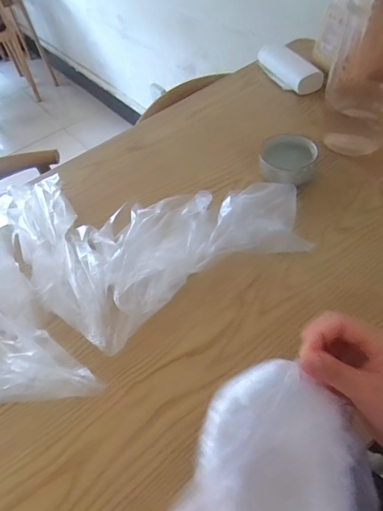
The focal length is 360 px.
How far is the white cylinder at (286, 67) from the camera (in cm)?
71.1
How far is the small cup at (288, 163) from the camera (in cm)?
53.0
